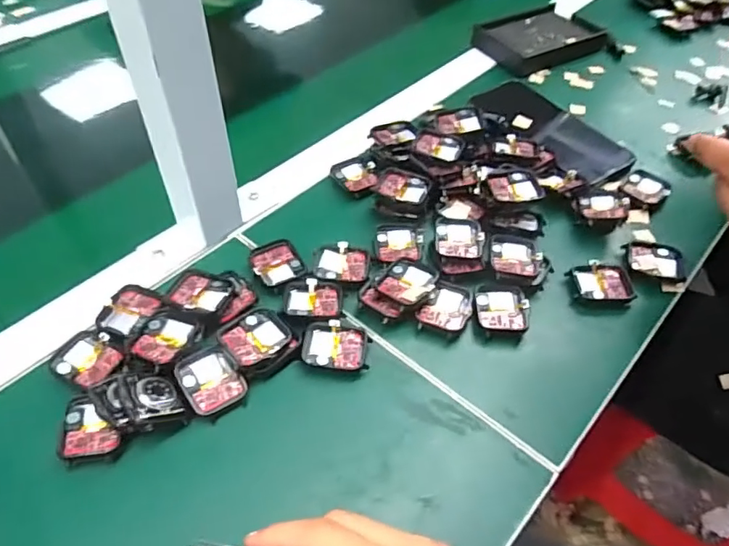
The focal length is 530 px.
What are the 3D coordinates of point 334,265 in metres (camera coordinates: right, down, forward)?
(-0.024, -0.004, 0.409)

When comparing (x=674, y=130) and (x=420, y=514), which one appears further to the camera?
(x=674, y=130)

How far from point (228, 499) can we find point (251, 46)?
1.051 metres

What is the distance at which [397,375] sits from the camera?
350 mm

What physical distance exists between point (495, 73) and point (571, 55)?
109mm

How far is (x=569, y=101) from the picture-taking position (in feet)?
1.975

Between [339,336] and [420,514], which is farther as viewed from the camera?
[339,336]

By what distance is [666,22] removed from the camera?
705 mm

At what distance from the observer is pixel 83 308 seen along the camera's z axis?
367 mm

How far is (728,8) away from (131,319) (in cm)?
82.8

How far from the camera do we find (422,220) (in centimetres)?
44.5

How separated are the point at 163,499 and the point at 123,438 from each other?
0.045 meters

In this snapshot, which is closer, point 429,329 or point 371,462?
point 371,462

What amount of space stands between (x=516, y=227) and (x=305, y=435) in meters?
0.242

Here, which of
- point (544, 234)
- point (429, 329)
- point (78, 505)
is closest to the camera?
point (78, 505)

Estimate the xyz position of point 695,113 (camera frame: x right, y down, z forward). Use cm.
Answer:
(35.4, -16.8, 59.2)

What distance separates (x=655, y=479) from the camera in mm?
1045

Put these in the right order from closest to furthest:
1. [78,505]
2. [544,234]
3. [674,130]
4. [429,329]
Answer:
[78,505], [429,329], [544,234], [674,130]

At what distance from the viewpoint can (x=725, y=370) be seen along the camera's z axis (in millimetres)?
575

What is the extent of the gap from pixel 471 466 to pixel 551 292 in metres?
0.158

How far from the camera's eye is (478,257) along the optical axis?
1.354 feet

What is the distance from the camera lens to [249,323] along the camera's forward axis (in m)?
0.355

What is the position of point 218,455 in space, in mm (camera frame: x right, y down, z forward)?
(-90, 113, 313)
